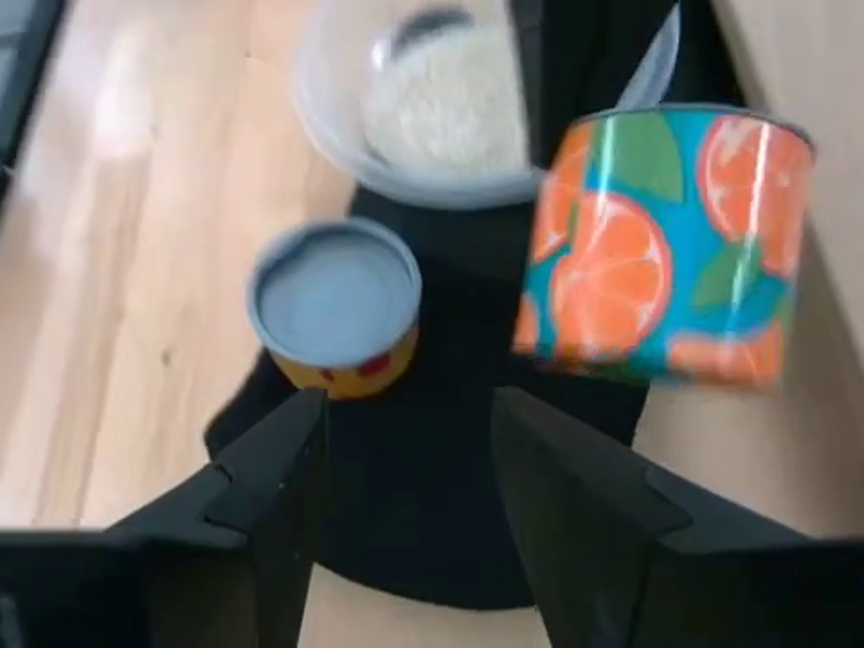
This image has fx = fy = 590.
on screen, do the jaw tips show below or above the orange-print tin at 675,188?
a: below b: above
a

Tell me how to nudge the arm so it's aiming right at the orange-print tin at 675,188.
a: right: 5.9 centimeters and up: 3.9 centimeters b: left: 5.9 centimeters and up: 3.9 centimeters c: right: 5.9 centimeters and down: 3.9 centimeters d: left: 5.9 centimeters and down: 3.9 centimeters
a

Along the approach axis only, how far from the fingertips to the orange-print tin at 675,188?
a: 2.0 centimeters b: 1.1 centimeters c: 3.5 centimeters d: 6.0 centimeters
c

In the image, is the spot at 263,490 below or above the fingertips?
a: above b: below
b

